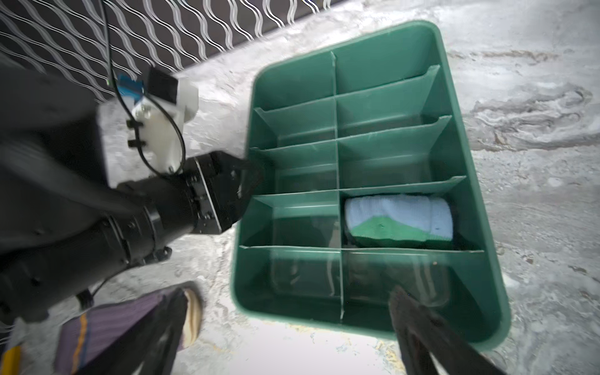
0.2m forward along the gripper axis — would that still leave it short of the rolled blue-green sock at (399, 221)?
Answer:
no
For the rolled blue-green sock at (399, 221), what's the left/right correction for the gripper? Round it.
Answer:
It's 0.11m to the right.
